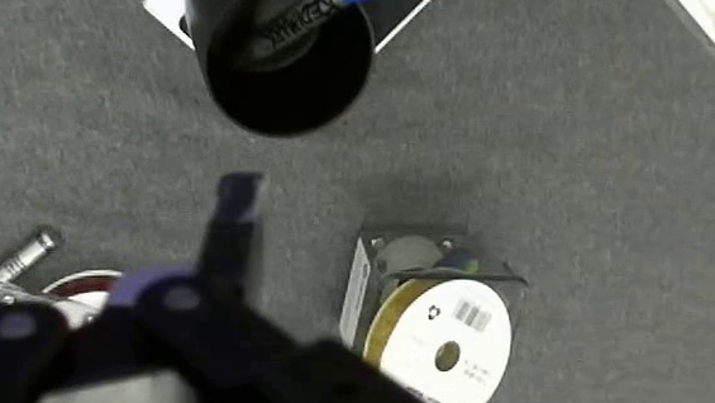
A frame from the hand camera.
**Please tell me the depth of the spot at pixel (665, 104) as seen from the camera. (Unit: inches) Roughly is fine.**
Roughly 25 in.

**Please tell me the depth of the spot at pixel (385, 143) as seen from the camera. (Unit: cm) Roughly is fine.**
Its depth is about 61 cm.

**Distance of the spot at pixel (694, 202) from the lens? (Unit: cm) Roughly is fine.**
Its depth is about 70 cm.

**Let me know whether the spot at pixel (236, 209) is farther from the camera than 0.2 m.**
No

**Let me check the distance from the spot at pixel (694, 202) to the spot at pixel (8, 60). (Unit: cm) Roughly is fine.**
Approximately 49 cm.

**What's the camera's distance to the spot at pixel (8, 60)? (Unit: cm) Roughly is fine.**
Close to 52 cm.

